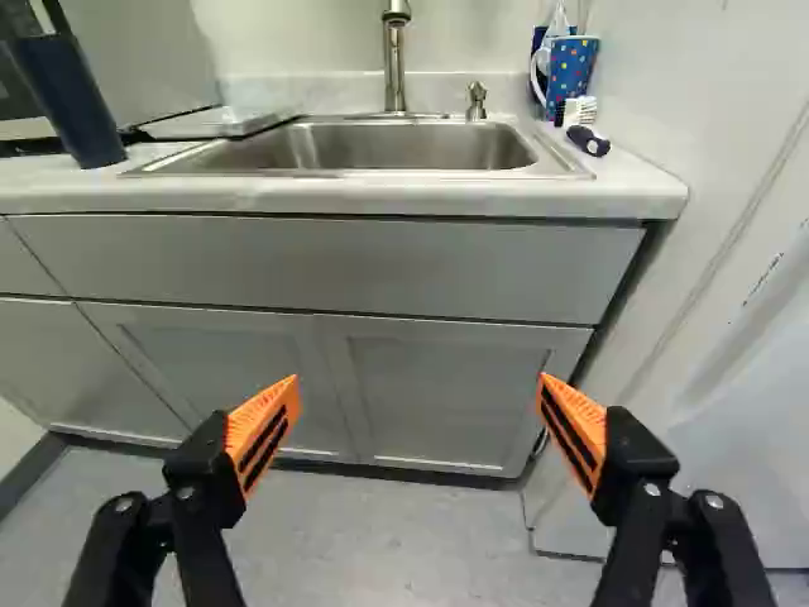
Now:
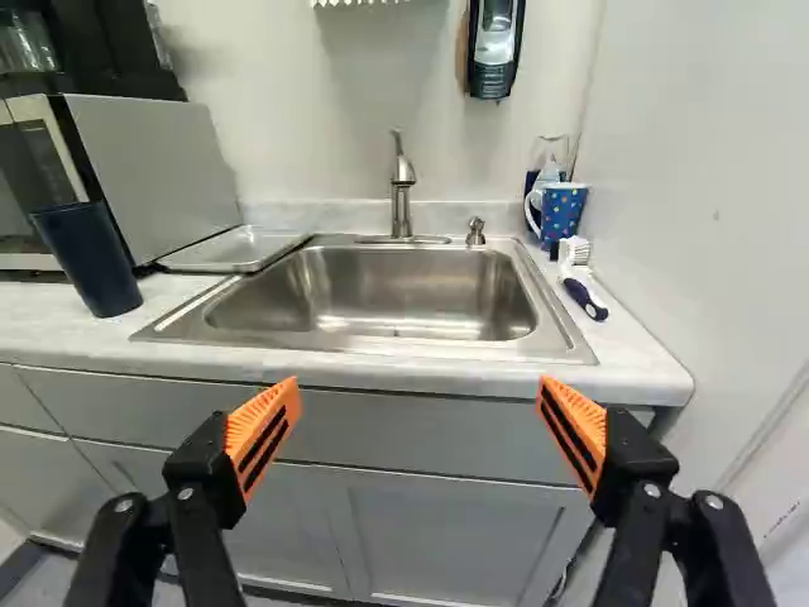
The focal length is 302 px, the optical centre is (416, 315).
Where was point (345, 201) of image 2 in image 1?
[334, 74]
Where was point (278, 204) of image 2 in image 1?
[261, 79]
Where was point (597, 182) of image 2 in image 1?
[609, 29]
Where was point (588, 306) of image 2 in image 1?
[590, 143]
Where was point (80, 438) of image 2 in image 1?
[84, 300]
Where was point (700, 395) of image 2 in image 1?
[694, 199]
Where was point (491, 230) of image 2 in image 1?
[492, 105]
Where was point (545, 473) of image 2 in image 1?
[536, 310]
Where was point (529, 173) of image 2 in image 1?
[536, 30]
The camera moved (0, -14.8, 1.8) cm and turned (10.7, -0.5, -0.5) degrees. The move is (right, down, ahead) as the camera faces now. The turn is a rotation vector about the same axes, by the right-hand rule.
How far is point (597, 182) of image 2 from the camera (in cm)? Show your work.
In image 1: (609, 29)
Lens distortion: too large to triangulate
Estimated depth ≈ 60.1 cm
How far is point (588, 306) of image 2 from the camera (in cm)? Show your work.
In image 1: (590, 143)
Lens distortion: small
Without the rotation = (590, 143) rotated by (-10.7, 0.5, 0.5) degrees = (580, 212)
Shift in y = 212 − 306 = -94 px
Pixels from centre = 212 − 315 = -103 px
Depth = (focal length × move down − pixels from centre × move ahead) ÷ shift = (302 × (-14.8) − (-103) × 1.8) ÷ (-94) = (-4469.6 − (-185.4)) ÷ (-94) = -4284.2 ÷ (-94) = 45.6 cm
